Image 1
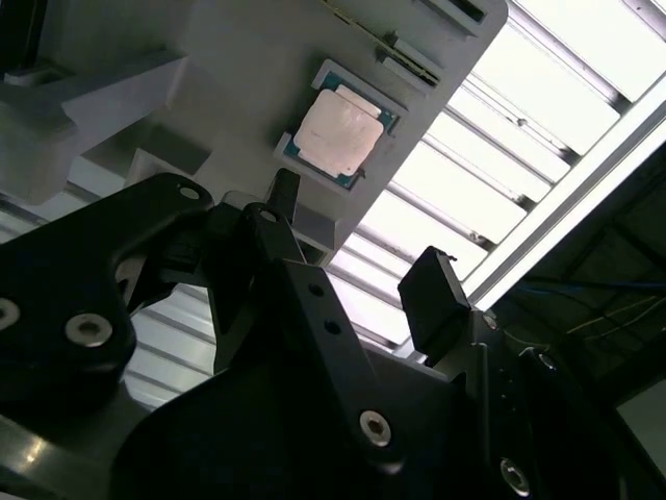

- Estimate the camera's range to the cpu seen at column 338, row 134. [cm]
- 24.0 centimetres
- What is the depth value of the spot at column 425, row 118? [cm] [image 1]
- 24.9 centimetres
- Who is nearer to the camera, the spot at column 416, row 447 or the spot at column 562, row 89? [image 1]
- The spot at column 416, row 447
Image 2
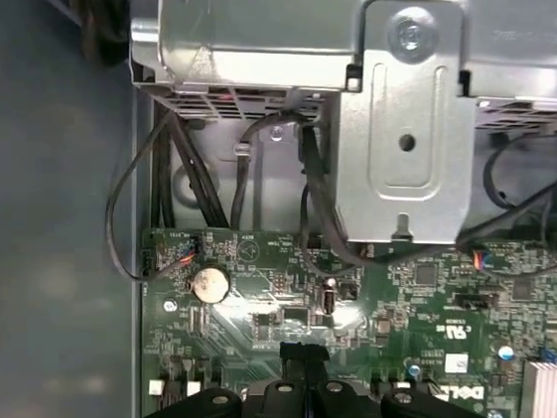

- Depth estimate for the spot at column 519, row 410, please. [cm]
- 23.7 centimetres
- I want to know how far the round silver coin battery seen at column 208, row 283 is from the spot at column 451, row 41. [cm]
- 16.5 centimetres
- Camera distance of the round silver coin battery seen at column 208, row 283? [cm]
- 22.1 centimetres
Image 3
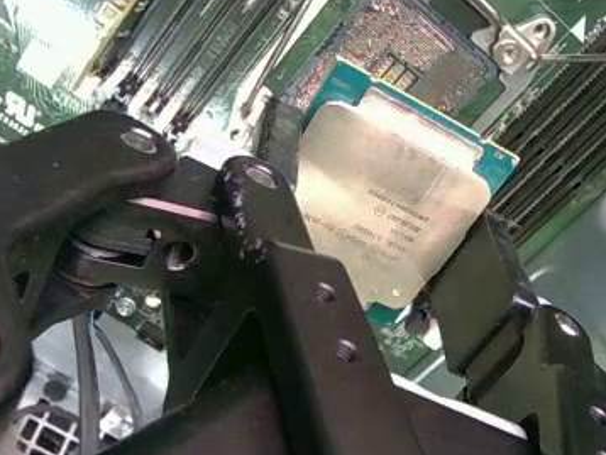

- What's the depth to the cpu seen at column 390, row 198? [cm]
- 13.9 centimetres
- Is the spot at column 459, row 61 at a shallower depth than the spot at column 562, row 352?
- Nope
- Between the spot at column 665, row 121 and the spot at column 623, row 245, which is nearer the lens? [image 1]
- The spot at column 665, row 121
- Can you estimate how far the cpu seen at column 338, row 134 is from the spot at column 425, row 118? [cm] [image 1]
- 5.5 centimetres
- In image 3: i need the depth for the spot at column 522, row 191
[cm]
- 24.6 centimetres
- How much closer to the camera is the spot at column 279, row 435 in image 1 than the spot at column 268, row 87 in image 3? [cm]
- 16.7 centimetres
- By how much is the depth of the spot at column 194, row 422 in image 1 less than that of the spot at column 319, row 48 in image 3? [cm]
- 16.4 centimetres
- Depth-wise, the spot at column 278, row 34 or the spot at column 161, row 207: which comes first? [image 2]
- The spot at column 278, row 34
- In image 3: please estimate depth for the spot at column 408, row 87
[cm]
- 23.1 centimetres
